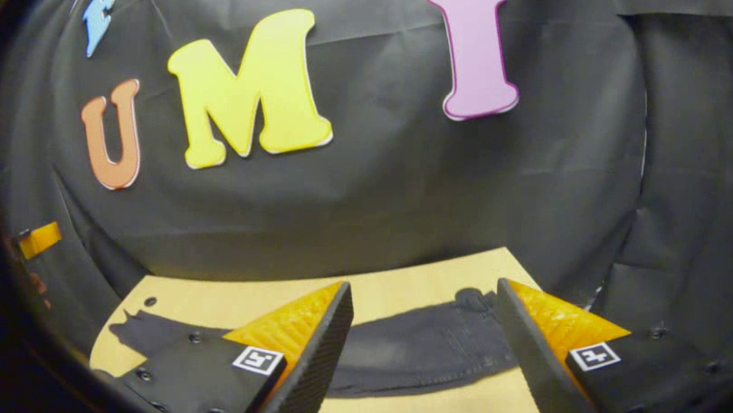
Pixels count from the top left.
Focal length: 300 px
In this image, the depth of the surface at (x=193, y=122) is roughly 0.484 m.
The distance from the camera to the surface at (x=504, y=189) is 0.514 m.
Comparing how far the surface at (x=391, y=288) and the surface at (x=500, y=110) are from the camera, the farther is the surface at (x=391, y=288).
